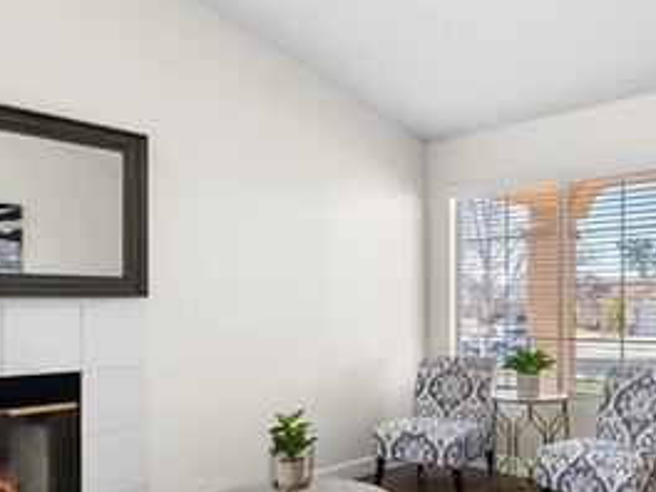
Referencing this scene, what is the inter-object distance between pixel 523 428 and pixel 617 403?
0.92m

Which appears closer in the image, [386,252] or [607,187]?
[607,187]

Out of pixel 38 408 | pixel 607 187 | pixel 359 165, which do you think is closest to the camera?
pixel 38 408

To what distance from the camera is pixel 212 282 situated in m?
3.92

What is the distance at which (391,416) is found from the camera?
471 centimetres

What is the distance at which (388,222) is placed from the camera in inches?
191

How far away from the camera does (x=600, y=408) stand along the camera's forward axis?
3508 millimetres

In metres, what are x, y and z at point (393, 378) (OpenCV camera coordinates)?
(0.51, 0.98, 4.74)

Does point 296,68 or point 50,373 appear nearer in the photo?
point 50,373

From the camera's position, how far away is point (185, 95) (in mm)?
3917

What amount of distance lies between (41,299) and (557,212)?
3020 mm

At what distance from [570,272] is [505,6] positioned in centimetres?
176

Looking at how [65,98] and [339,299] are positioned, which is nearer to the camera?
[65,98]

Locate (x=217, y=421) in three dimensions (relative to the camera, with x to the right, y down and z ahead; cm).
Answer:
(-59, 101, 387)

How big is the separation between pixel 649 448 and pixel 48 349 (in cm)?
304

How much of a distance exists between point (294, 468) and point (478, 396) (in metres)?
1.94

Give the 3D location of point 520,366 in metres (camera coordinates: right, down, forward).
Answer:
(1.19, 0.74, 3.81)

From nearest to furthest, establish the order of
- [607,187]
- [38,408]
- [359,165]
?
[38,408] → [607,187] → [359,165]

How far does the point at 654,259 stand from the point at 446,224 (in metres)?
1.67

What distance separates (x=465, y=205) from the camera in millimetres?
4904

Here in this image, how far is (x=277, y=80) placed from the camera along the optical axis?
4.31 meters

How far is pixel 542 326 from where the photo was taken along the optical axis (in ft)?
14.0

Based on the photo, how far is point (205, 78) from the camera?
13.1 ft
